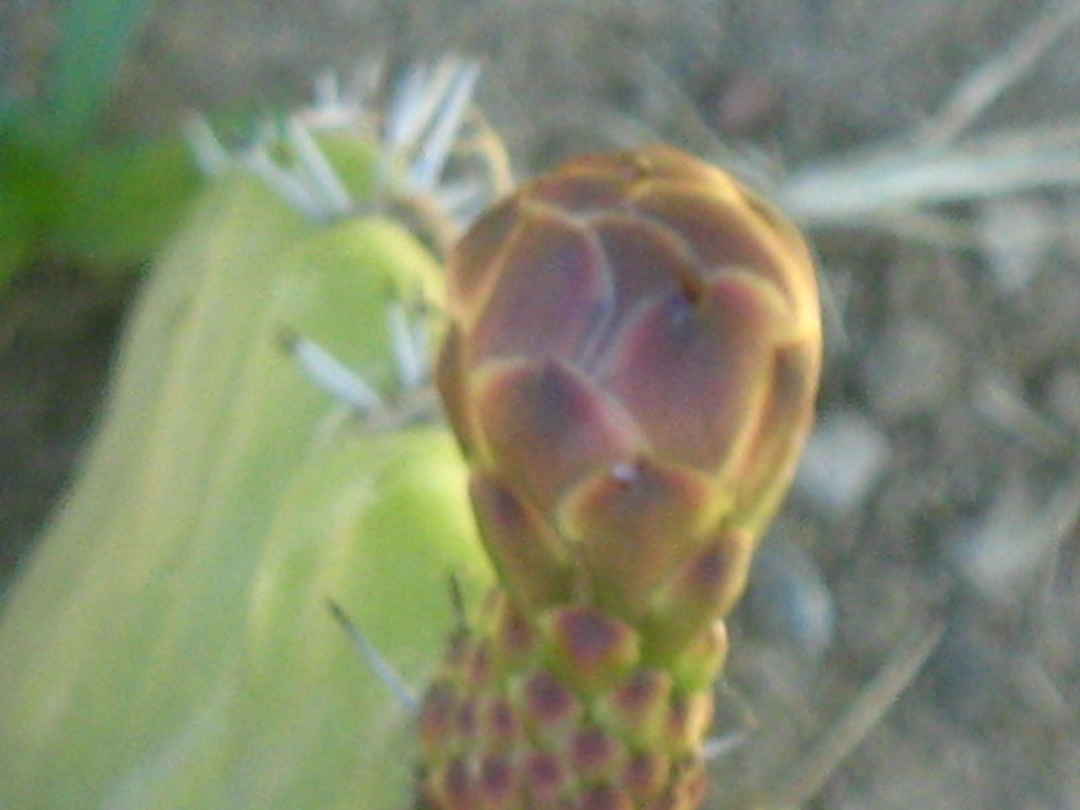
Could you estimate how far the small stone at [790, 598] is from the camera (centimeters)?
Its depth is about 22.3 cm.
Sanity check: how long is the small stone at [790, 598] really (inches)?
I'd put the small stone at [790, 598] at 0.4 in.
